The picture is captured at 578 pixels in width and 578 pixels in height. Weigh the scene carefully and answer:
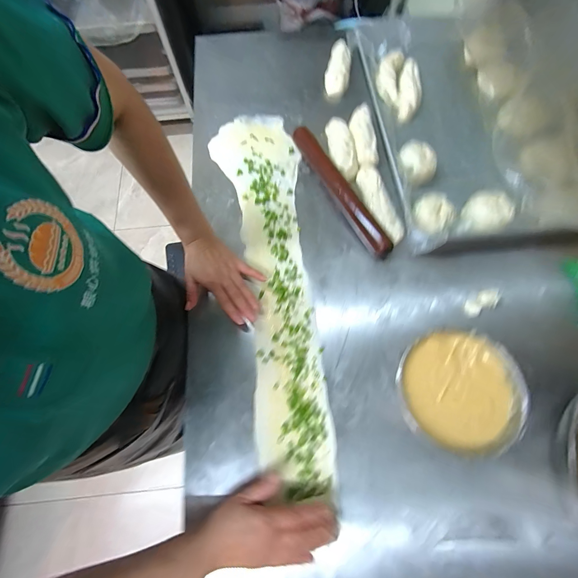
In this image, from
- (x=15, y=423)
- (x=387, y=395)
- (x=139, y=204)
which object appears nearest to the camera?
(x=15, y=423)

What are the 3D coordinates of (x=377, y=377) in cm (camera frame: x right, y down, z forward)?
(14.7, 14.8, 48.3)

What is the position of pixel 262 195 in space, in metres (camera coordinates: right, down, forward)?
(-0.054, -0.188, 0.582)

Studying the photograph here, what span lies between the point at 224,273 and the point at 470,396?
407mm

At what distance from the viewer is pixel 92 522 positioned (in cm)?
109.1

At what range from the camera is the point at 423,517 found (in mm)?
444

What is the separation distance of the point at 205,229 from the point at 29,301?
0.314 m

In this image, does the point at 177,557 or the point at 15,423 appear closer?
the point at 15,423

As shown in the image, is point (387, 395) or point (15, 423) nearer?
point (15, 423)

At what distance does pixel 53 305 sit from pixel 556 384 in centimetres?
79.4

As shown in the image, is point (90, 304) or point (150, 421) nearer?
point (90, 304)

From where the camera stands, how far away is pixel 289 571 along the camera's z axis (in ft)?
1.403

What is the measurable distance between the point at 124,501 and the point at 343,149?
1.489 m

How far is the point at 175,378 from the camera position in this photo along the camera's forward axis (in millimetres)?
457

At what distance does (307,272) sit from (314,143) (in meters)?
0.274

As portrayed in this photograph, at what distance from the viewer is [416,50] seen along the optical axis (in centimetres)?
72.3

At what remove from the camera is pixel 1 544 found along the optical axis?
3.296 feet

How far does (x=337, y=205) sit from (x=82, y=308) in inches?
18.04

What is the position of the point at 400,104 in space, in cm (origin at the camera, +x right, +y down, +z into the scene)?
(24.9, -41.2, 64.6)

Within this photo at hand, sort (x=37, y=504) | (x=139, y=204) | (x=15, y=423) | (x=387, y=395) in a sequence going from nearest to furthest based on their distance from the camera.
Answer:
(x=15, y=423)
(x=387, y=395)
(x=37, y=504)
(x=139, y=204)

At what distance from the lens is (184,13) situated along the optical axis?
4.417 feet

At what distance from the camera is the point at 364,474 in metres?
0.433

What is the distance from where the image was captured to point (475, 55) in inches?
28.18
